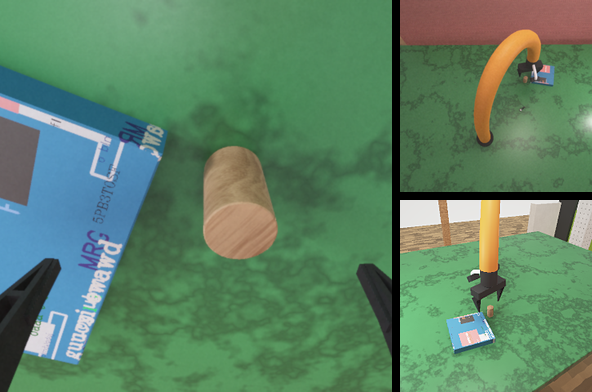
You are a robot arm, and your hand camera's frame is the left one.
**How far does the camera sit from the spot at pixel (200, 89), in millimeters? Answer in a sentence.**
The spot at pixel (200, 89) appears at a camera distance of 132 millimeters.

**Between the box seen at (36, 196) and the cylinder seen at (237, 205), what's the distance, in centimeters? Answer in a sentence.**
Between the box seen at (36, 196) and the cylinder seen at (237, 205), the distance is 7.8 centimeters.

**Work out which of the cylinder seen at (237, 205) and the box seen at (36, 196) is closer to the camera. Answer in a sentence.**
In this photo, of the cylinder seen at (237, 205) and the box seen at (36, 196), the one closer to the camera is the cylinder.

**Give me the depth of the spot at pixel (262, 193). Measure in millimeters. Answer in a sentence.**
The spot at pixel (262, 193) has a depth from the camera of 119 millimeters.

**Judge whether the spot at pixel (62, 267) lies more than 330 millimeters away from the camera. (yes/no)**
no

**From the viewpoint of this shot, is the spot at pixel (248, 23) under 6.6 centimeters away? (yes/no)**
no

